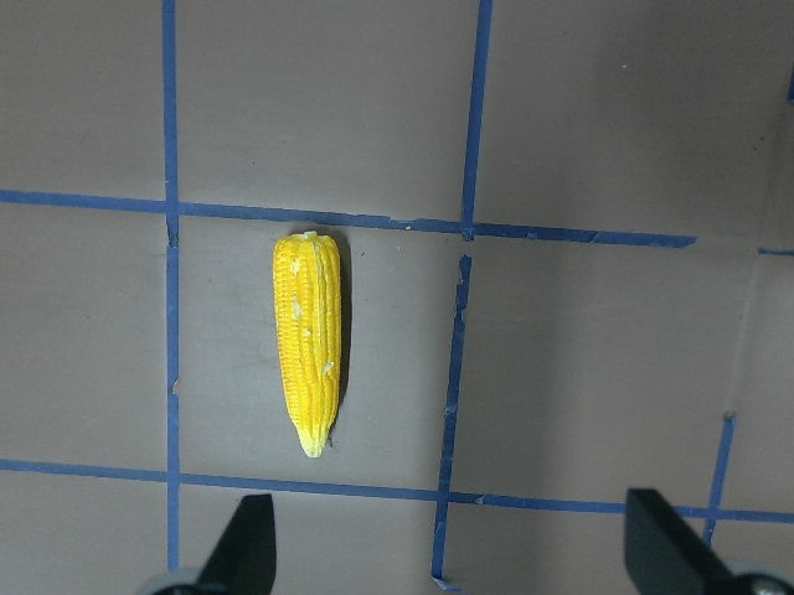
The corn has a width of 0.047 metres.
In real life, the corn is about 0.182 metres long.
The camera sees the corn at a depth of 0.425 metres.
